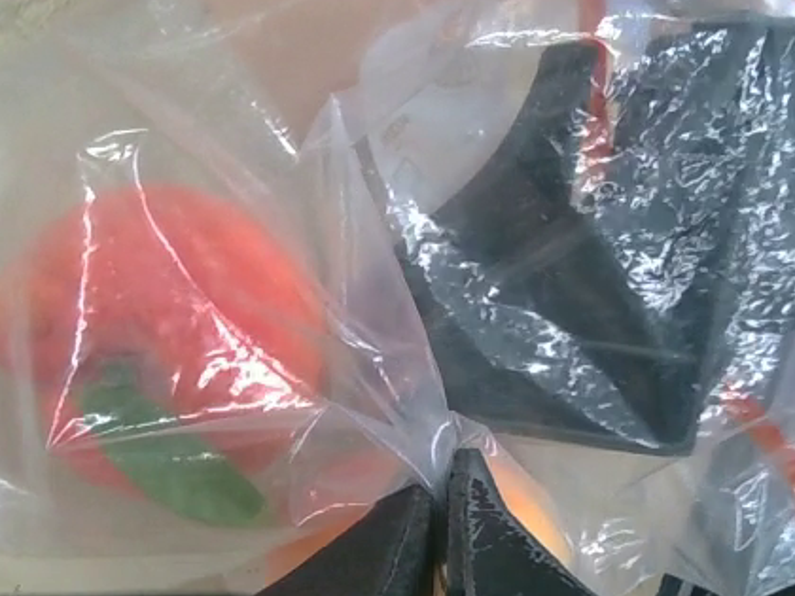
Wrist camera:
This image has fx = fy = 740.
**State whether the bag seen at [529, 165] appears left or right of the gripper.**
Easy: right.

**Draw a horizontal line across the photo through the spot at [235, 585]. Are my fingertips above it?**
Yes.

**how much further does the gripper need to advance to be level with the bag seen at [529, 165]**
Approximately 63 millimeters.

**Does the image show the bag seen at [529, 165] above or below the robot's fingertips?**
In the image, the bag seen at [529, 165] is above the robot's fingertips.

